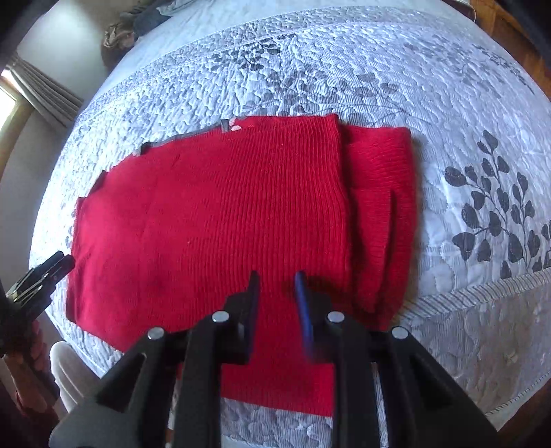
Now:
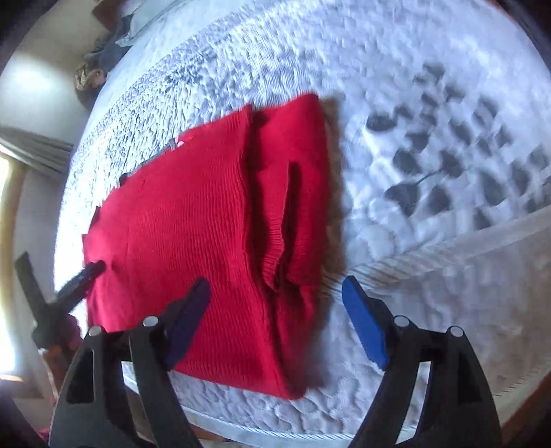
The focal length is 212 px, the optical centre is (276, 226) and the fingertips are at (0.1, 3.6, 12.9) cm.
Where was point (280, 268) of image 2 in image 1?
[378, 291]
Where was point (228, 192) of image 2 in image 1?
[318, 200]
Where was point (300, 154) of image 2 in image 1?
[399, 184]
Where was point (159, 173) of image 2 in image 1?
[201, 153]
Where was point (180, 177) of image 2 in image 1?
[236, 166]
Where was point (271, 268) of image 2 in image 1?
[369, 290]
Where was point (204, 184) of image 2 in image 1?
[278, 183]
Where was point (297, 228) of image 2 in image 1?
[392, 254]
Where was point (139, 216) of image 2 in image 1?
[168, 196]
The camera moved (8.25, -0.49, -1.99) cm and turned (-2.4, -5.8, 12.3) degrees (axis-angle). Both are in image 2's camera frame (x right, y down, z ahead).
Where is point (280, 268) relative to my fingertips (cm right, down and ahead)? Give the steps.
In image 1: (378, 291)
Lens distortion: too large to triangulate
Estimated depth ≈ 14.0 cm
Right of the camera = (x - centre x) * depth / focal length = (280 - 276) * 14.0 / 212 = 0.3 cm
Down from the camera = (y - centre y) * depth / focal length = (268 - 226) * 14.0 / 212 = 2.8 cm
Offset = (right, down, depth) - fingertips = (0.3, 2.8, 14.0) - (0.1, 3.6, 12.9) = (0.2, -0.8, 1.1) cm
Between the fingers? maybe
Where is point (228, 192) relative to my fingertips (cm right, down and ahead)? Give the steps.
In image 1: (318, 200)
Lens distortion: small
Without the rotation = (318, 200) rotated by (2.4, 5.8, -12.3) degrees = (333, 179)
Shift in x = 333 - 228 = 105 px
Pixels from centre = 333 - 276 = 57 px
Depth = (focal length * move right - pixels from centre * move ahead) / shift = (212 * 8.25 - 57 * (-1.99)) / 105 = (1749 - (-113.43)) / 105 = 1862.43 / 105 = 17.7 cm
Right of the camera = (x - centre x) * depth / focal length = (228 - 276) * 17.7 / 212 = -4.0 cm
Down from the camera = (y - centre y) * depth / focal length = (192 - 226) * 17.7 / 212 = -2.8 cm
Offset = (right, down, depth) - fingertips = (-4.0, -2.8, 17.7) - (0.1, 3.6, 12.9) = (-4.1, -6.4, 4.8) cm
Between the fingers? no
